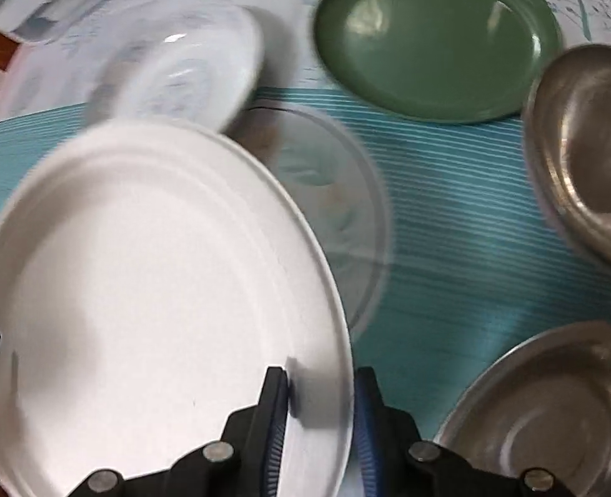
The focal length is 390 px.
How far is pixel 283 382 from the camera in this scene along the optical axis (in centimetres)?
11.0

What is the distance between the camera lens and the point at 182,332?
0.143 m

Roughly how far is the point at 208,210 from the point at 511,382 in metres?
0.144

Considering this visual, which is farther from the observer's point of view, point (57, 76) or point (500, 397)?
point (57, 76)

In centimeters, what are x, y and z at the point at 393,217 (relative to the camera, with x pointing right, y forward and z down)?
(5.1, 21.7, -1.8)

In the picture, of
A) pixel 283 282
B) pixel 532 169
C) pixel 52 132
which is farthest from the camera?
pixel 52 132

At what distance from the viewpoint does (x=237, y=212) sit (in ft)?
0.417

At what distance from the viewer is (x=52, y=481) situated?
0.152m

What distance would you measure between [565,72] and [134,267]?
0.704ft

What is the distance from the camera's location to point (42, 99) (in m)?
0.376

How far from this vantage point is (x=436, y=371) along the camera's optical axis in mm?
194

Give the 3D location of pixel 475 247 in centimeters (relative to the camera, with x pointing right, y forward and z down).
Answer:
(9.5, 20.0, -0.2)

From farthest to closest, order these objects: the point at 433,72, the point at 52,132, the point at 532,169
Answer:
1. the point at 52,132
2. the point at 433,72
3. the point at 532,169

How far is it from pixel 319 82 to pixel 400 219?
11.5cm

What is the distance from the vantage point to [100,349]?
0.506ft

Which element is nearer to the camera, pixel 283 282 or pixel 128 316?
pixel 283 282

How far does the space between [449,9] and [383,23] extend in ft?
0.165

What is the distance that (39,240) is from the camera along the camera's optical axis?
0.535 feet

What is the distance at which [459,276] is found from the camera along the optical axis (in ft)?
0.655

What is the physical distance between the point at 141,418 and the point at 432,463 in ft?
0.427

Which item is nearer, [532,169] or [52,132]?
[532,169]

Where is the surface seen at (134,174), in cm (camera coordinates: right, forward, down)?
(-7.1, 14.5, -3.1)

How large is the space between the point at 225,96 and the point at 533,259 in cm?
24.0
